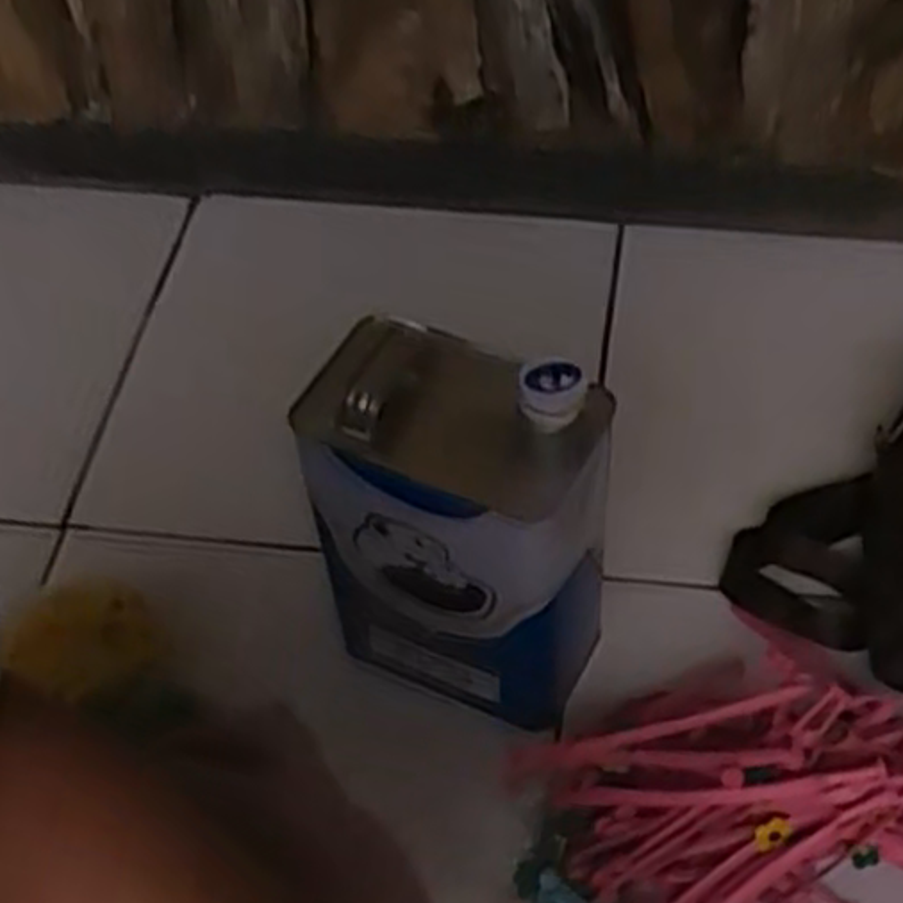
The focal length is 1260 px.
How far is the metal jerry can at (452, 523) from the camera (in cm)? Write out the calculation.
Endpoints: (452, 333), (452, 698)
Actual span ≈ 23.1 cm
Span in the image = 698 - 333 = 365 px
Depth = focal length * actual span / span in the image = 1260 * 23.1 / 365 = 79.7 cm
